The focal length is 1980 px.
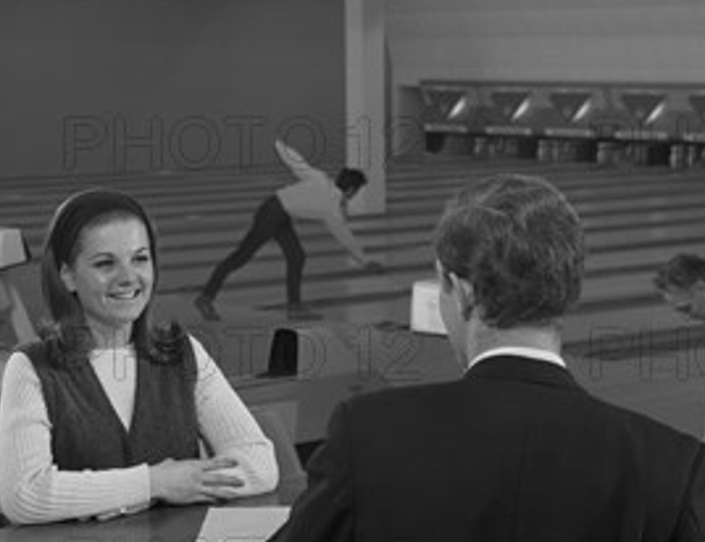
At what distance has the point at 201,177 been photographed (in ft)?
79.4

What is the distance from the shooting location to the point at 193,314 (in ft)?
32.3

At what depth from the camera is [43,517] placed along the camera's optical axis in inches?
111

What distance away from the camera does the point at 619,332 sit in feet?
36.2

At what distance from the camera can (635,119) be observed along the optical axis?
82.1 feet

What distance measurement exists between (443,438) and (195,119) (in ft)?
77.7

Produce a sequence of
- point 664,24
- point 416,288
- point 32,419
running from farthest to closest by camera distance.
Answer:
point 664,24
point 416,288
point 32,419

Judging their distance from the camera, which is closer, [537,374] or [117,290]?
[537,374]

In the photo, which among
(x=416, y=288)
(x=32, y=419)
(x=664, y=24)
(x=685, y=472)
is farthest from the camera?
(x=664, y=24)

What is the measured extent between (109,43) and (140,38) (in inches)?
18.2

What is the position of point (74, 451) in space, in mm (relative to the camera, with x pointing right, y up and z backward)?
(-414, -269, -2954)

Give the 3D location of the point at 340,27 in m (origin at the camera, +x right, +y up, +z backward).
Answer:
(-0.16, 3.28, -26.83)

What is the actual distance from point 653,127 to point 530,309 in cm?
2327

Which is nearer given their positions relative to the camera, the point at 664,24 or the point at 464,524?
the point at 464,524

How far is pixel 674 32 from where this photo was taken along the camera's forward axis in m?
23.0

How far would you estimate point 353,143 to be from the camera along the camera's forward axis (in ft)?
55.9

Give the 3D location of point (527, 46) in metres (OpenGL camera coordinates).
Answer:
(2.19, 2.81, -24.90)

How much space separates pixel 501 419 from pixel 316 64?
24.7m

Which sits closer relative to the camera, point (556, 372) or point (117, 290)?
point (556, 372)

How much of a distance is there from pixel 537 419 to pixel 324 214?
31.7ft

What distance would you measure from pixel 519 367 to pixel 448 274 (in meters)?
0.12

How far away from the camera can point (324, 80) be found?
26688mm

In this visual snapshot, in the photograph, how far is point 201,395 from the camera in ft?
10.1
